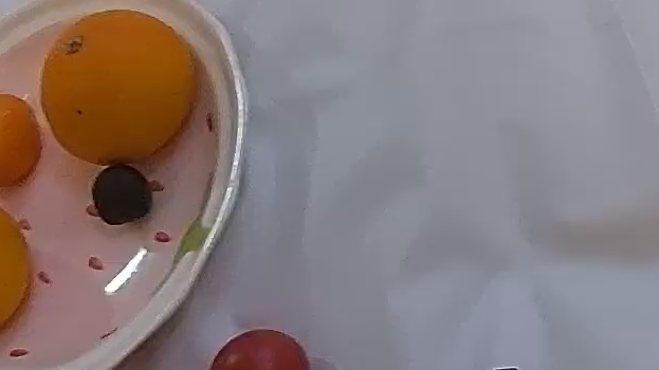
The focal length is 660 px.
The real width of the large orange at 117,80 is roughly 6.2 cm.
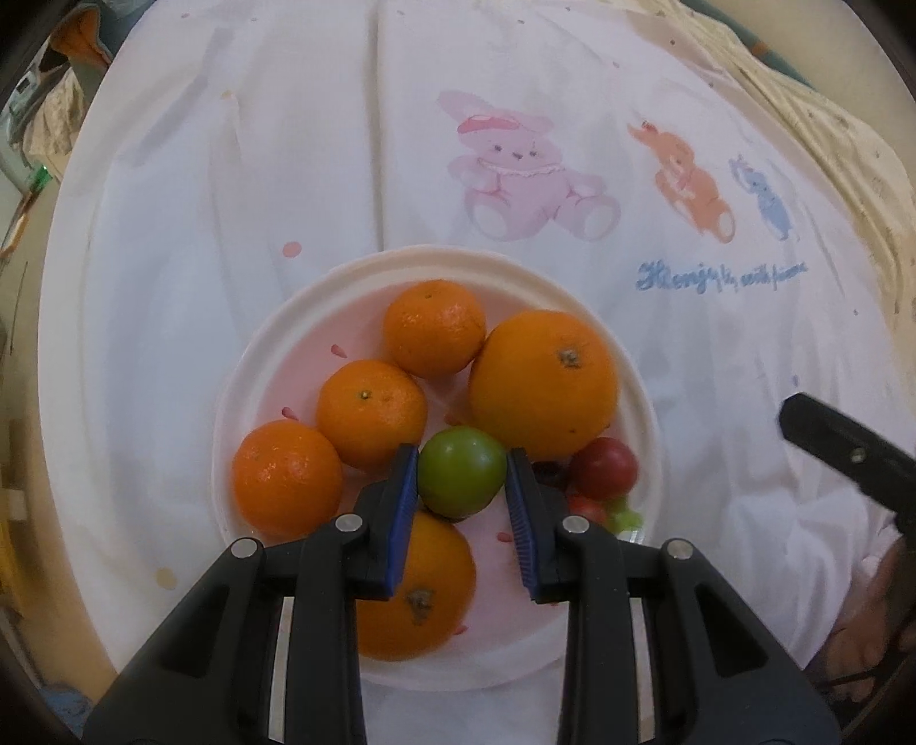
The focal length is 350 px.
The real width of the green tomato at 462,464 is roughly 2.9 cm.
